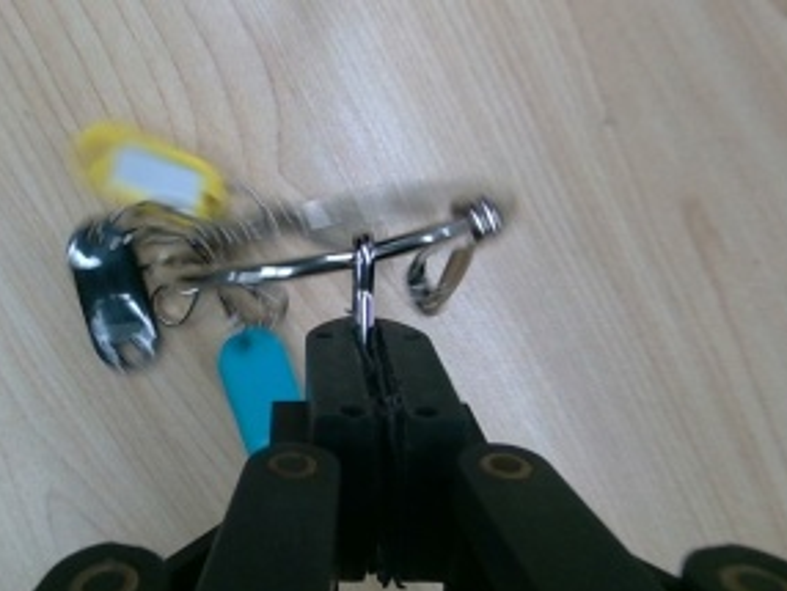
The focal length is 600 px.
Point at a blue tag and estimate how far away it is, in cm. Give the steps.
Pixel: (260, 383)
Opposite edges: (230, 397), (293, 375)
Size in pixels = sqrt((293 - 230)**2 + (397 - 375)**2) = 67 px
True size ~ 2.0 cm
Depth = focal length * true size / size in pixels = 600 * 2.0 / 67 = 17.9 cm
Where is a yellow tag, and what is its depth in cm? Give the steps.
Pixel: (138, 171)
Opposite edges: (74, 143), (222, 210)
Size in pixels = sqrt((222 - 74)**2 + (210 - 143)**2) = 162 px
True size ~ 5.0 cm
Depth = focal length * true size / size in pixels = 600 * 5.0 / 162 = 18.5 cm
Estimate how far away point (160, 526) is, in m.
0.191
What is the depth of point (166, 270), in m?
0.186
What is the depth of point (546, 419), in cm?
19.2
